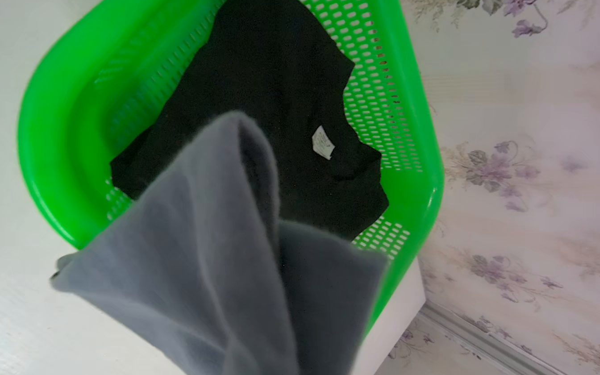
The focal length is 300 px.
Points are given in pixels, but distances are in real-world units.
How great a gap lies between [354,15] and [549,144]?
0.28 m

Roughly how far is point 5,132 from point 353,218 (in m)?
0.34

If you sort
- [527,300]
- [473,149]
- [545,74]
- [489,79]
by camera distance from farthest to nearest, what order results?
[527,300] > [473,149] > [489,79] > [545,74]

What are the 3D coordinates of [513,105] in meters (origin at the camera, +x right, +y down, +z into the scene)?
(0.234, -0.085, 0.370)

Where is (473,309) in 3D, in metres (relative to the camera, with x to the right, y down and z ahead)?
(0.363, 0.245, 0.686)

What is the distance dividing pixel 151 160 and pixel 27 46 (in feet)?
0.33

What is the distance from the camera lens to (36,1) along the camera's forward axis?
0.562ft

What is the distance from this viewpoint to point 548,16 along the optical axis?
30.5 centimetres

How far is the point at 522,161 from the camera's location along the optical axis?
40.7cm

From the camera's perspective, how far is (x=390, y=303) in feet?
1.99

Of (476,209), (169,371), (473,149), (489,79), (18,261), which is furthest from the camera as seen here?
(476,209)

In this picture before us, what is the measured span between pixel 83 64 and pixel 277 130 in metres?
0.18

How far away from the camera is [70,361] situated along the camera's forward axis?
0.23 m

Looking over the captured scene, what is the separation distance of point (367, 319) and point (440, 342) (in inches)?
31.04

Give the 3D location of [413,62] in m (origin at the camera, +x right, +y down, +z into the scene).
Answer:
(0.094, -0.100, 0.274)

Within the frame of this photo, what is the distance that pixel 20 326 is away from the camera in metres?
0.20

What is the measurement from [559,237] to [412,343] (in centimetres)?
43.6

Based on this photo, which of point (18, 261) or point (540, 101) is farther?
point (540, 101)

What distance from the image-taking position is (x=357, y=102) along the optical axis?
326 mm

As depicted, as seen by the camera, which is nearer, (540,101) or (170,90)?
(170,90)

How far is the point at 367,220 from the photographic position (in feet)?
1.30

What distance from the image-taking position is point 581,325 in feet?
1.70

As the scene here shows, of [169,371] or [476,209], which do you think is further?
[476,209]
